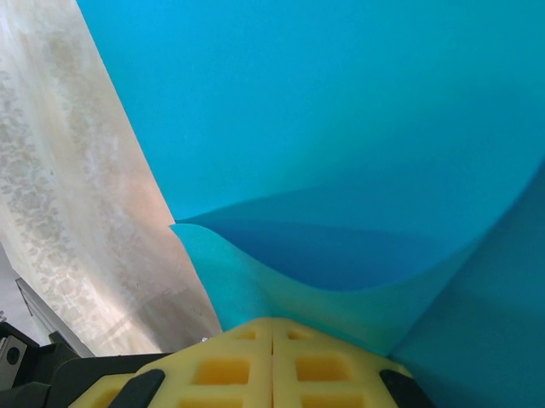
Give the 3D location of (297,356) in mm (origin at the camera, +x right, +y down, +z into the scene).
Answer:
(5, 31, 69)

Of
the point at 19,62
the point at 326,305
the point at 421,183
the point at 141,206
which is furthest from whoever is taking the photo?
the point at 19,62

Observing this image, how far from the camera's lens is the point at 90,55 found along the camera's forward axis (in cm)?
11.3

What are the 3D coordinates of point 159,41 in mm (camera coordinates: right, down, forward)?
(-28, -42, 83)

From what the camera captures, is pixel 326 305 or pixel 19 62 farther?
pixel 19 62

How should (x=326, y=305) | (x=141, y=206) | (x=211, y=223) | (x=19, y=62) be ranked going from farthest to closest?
(x=19, y=62) → (x=141, y=206) → (x=211, y=223) → (x=326, y=305)

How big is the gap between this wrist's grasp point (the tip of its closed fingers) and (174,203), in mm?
50

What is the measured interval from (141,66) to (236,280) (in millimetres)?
66

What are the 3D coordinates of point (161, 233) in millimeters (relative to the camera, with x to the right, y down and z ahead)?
(-41, 9, 123)

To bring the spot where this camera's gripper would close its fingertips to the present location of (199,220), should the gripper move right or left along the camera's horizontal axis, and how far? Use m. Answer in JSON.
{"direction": "left", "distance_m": 0.022}

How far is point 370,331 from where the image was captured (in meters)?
0.069

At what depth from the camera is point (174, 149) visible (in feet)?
0.313

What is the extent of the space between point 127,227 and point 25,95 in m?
0.104

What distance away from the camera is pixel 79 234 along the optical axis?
198 millimetres

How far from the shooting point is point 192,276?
0.388 ft

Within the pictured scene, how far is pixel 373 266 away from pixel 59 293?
0.345 metres

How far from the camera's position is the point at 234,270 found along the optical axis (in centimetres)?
9.4

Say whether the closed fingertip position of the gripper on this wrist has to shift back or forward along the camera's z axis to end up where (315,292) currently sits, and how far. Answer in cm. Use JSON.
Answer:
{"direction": "back", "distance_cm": 1.8}

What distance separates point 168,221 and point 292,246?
0.188ft

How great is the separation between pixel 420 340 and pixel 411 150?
0.117ft

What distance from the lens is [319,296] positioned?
0.075 meters

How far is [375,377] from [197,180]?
0.064 m

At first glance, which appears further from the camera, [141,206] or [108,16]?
[141,206]

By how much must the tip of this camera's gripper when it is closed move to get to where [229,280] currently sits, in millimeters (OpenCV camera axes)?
(-13, -14, 4)

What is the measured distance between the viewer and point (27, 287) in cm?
49.4

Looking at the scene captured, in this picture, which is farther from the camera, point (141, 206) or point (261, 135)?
point (141, 206)

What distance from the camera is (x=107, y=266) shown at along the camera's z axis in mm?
182
